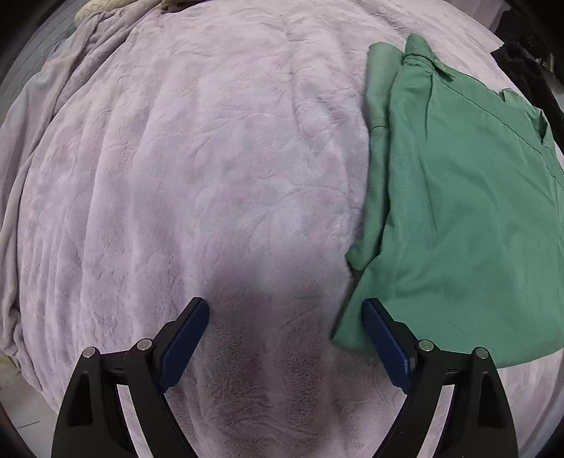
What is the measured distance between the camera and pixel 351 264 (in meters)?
0.151

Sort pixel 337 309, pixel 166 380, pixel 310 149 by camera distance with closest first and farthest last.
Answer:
pixel 166 380
pixel 337 309
pixel 310 149

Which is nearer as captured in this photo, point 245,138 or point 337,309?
point 337,309

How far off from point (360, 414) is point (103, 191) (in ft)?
1.051

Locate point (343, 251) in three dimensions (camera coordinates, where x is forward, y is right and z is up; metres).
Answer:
(0.155, 0.044, -0.008)

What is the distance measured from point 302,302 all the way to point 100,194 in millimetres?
226

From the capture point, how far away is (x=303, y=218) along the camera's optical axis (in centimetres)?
16.0

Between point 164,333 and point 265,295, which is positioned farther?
point 265,295

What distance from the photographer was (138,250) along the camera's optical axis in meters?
0.156

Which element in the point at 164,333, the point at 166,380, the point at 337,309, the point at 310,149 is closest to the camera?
the point at 166,380

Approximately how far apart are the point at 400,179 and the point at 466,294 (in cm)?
10.8

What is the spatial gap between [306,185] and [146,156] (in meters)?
0.163

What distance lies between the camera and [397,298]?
133 millimetres

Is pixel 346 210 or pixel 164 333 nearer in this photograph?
pixel 164 333

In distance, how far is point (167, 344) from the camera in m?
0.075

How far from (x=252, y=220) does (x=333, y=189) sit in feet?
0.220

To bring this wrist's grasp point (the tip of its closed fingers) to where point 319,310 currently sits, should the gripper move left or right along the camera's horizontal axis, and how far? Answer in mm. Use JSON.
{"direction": "right", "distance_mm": 25}

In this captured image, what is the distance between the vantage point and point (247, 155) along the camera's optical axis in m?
0.171

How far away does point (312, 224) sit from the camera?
6.27 inches

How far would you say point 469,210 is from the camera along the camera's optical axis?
0.436ft

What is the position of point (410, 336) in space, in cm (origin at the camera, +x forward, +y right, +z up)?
(7.8, 5.7, -4.3)

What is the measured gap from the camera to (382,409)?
0.126 meters

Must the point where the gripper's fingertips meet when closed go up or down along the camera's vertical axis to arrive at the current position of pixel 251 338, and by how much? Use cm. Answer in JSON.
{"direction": "down", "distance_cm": 3.5}

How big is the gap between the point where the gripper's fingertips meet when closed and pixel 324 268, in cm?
4.0

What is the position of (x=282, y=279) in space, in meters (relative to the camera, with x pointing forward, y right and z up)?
(0.152, -0.001, -0.028)

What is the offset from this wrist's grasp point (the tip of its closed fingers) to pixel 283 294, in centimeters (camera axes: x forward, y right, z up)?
(1.9, 0.0, -0.4)

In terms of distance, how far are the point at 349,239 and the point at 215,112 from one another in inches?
6.93
